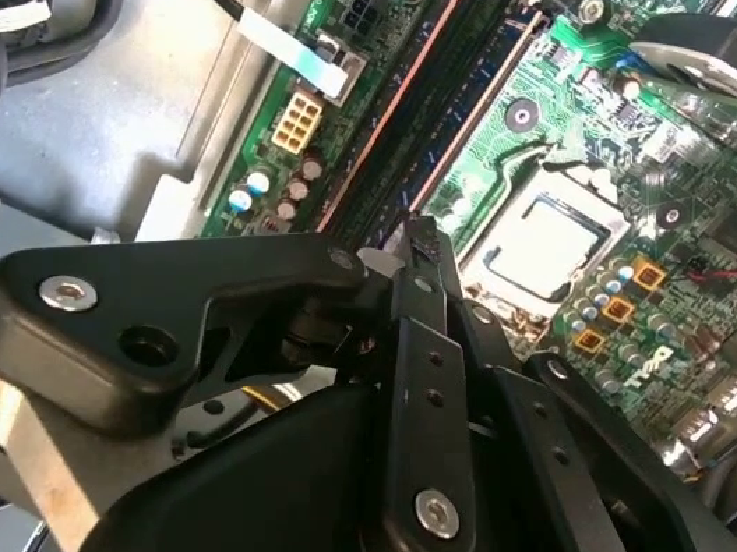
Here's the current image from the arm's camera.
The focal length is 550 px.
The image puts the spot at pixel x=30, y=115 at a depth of 21.1cm.
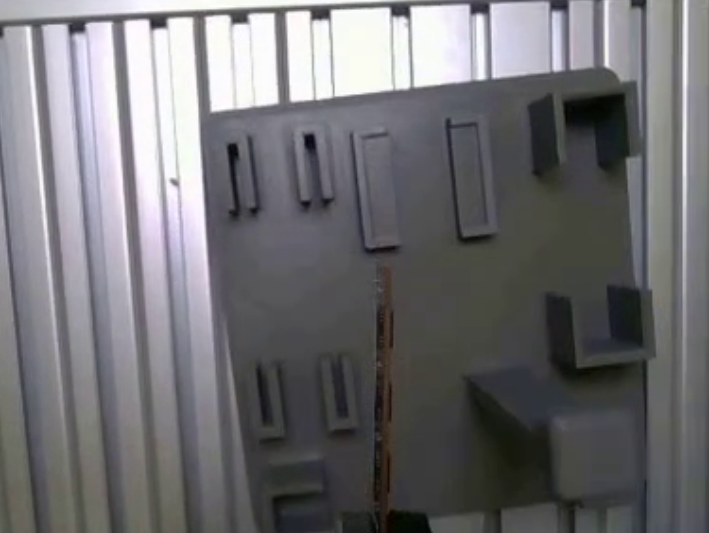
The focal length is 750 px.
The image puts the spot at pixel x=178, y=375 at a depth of 37.2cm.
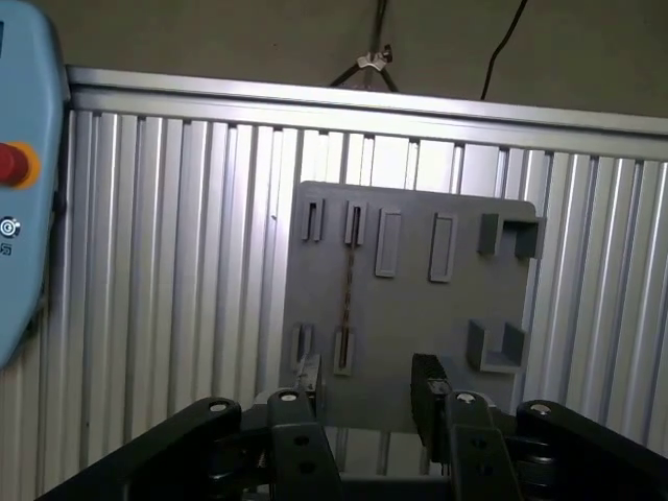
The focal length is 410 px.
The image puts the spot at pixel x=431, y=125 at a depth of 35.5cm.
